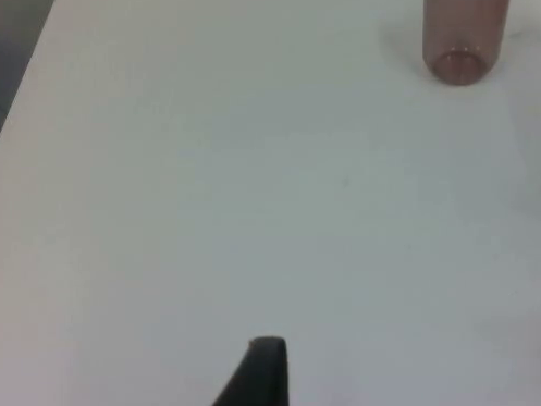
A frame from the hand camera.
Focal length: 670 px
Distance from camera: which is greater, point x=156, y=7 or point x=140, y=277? The more distant is point x=156, y=7.
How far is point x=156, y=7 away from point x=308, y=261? The distance is about 366 millimetres.
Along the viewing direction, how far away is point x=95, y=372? It's 437 millimetres away.
